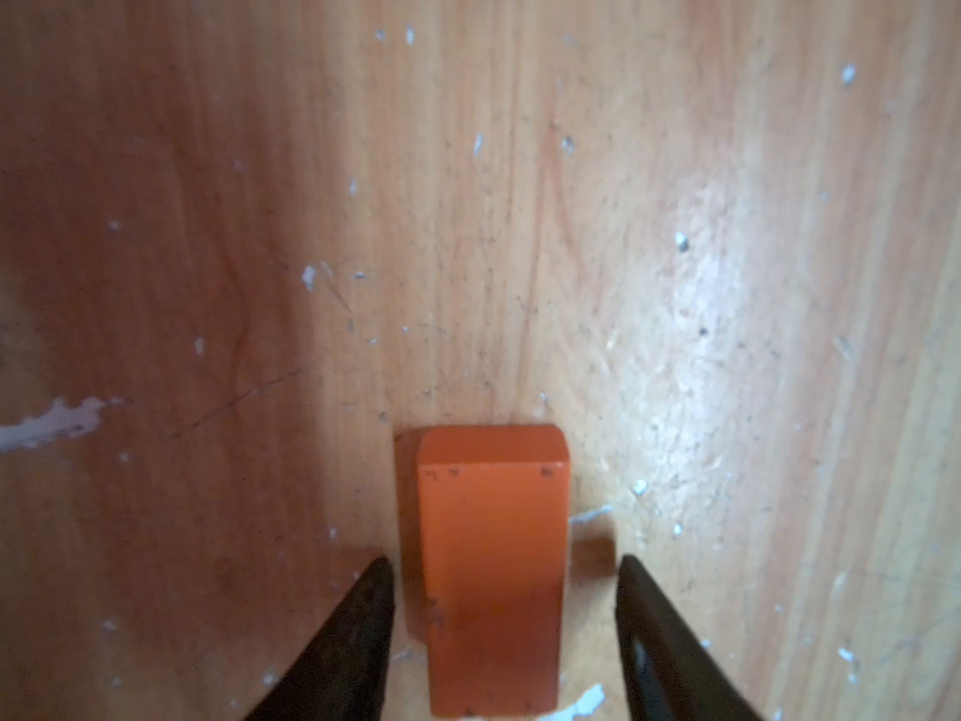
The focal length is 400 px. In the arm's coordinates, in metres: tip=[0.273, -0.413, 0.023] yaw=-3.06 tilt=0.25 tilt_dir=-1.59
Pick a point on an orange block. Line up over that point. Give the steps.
Orange block: pixel (492, 500)
Going straight down, the gripper lands at: (505, 576)
Offset right in the image ~ -0.003 m
Offset up in the image ~ 0.026 m
Image right, in the arm's axes = (cos(yaw), sin(yaw)) = (cos(-3.06), sin(-3.06)) = (-0.997, -0.082)
Image up, in the arm's axes = (-sin(yaw), cos(yaw)) = (0.082, -0.997)
Move = offset right * image right + offset up * image up = -0.003 * (-0.997, -0.082) + 0.026 * (0.082, -0.997) = (0.005, -0.026) m
Goal = tip + move = (0.273, -0.413) + (0.005, -0.026) = (0.278, -0.439) m
Length of the move = sqrt(0.005**2 + (-0.026)**2) = 0.026 m
Lined up before the move (within 0.02 m)? 0.026 >= 0.02, so no
